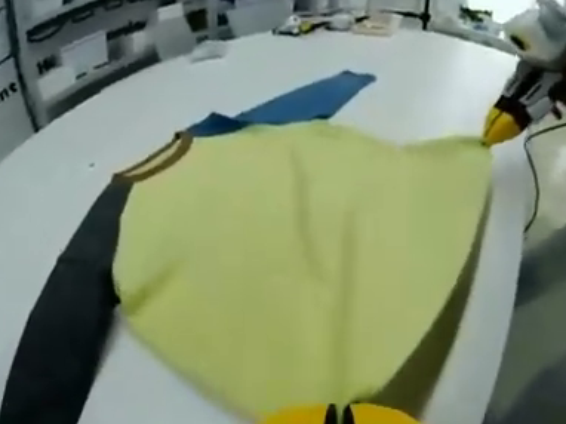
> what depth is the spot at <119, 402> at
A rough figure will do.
7 in
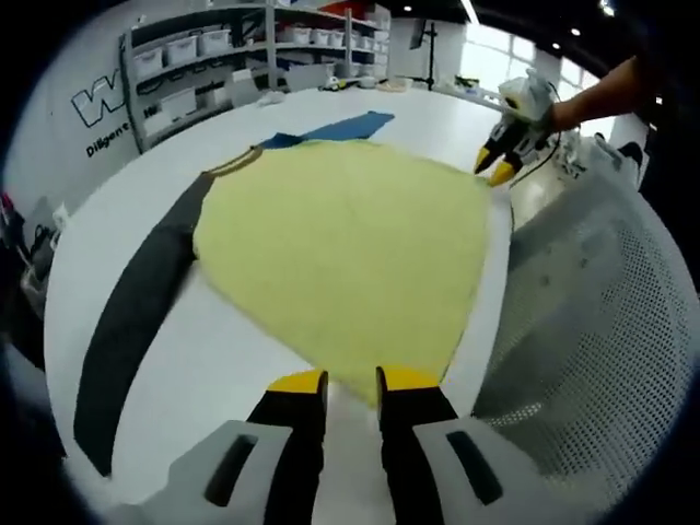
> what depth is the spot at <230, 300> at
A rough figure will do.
7 in
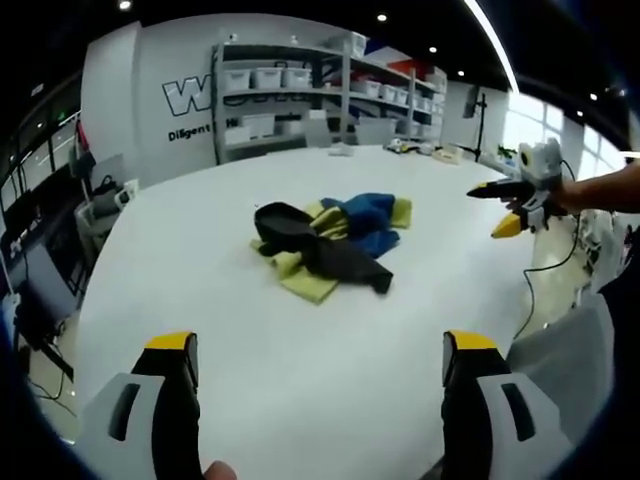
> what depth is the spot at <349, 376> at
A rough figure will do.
7 in
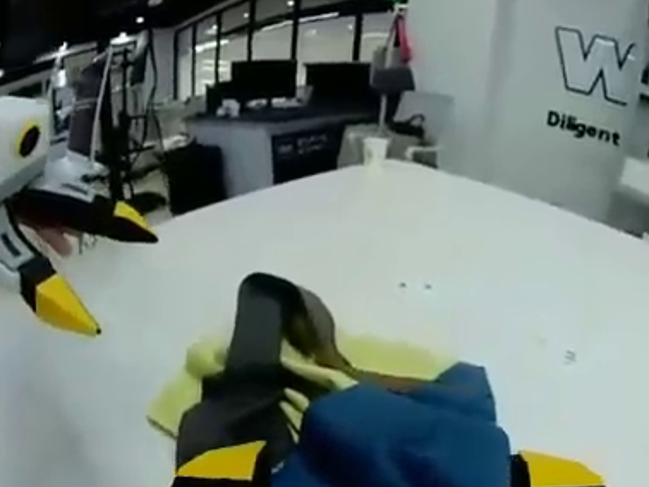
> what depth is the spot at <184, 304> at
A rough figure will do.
17 in
